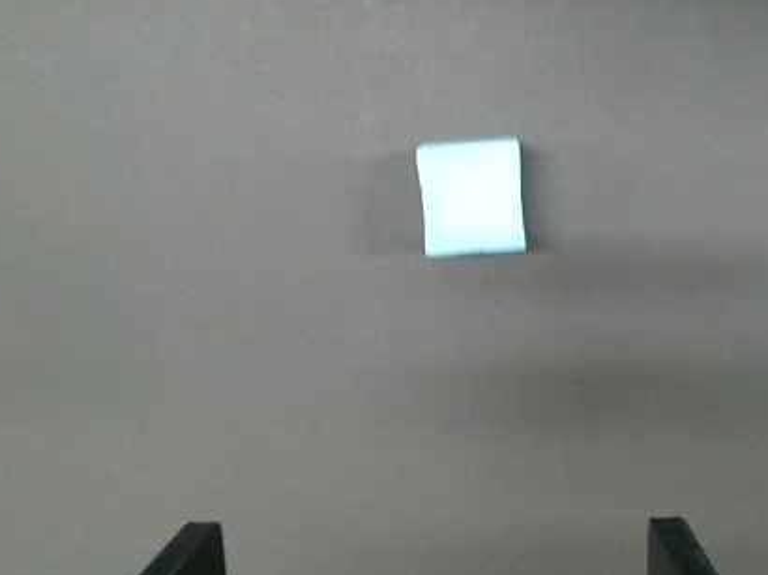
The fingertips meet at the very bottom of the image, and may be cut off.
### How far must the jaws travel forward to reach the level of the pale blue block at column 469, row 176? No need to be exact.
250 millimeters

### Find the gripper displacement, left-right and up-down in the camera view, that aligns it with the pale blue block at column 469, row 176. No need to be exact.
right 1 millimeter and up 105 millimeters

